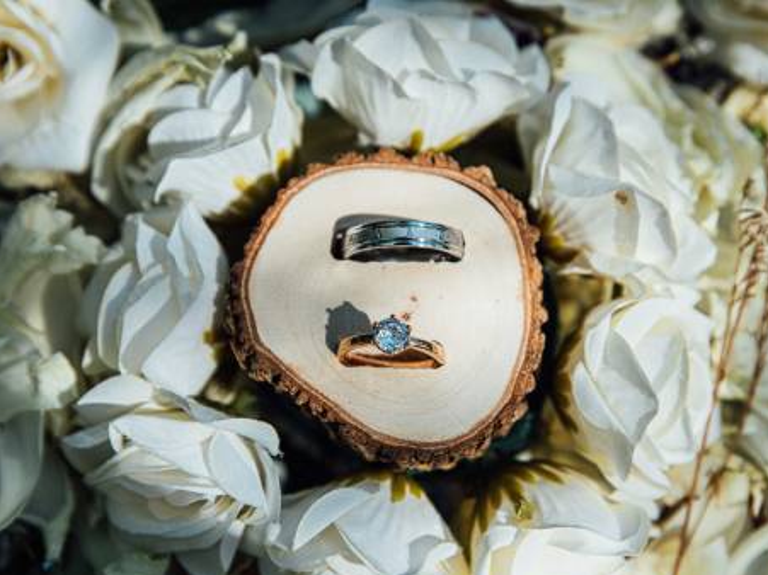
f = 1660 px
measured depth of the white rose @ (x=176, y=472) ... 11.5 inches
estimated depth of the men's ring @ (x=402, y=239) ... 11.1 inches
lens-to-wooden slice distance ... 11.5 inches
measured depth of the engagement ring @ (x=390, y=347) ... 11.0 inches
